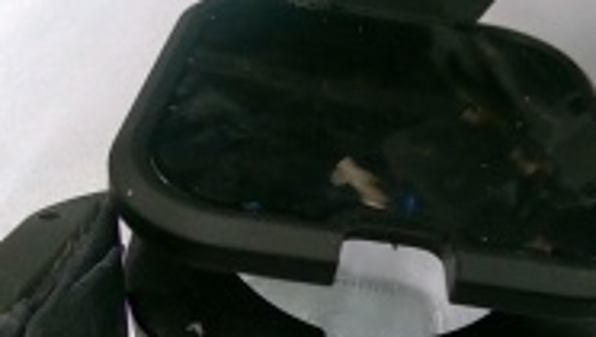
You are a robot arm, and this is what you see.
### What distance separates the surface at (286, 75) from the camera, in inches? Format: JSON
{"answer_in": 4.3}

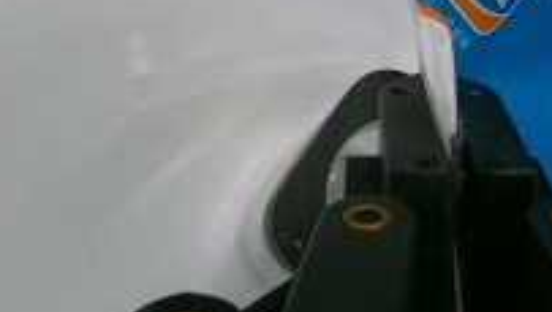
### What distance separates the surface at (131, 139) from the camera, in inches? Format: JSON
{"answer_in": 10.0}

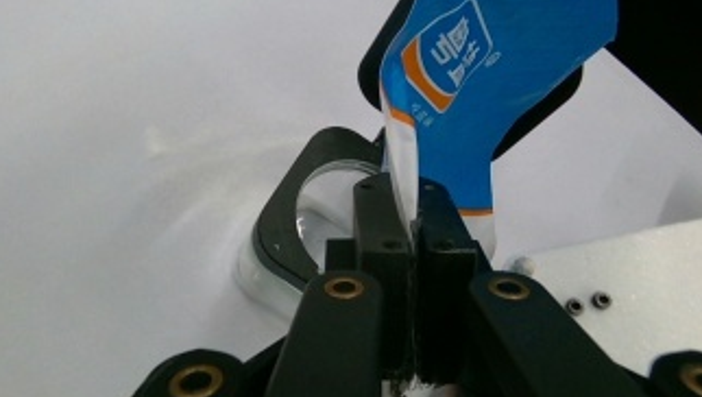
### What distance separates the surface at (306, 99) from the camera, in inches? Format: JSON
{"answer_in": 12.5}

